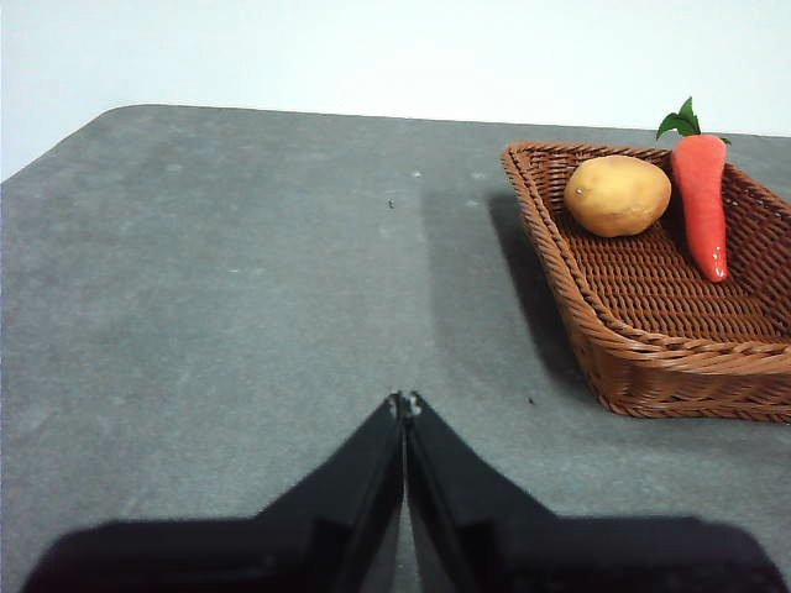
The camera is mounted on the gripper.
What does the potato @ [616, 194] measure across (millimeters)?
78

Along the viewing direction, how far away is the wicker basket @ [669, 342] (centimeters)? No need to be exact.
24

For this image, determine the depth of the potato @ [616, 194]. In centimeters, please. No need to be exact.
41

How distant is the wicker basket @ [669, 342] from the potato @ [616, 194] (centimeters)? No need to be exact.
20

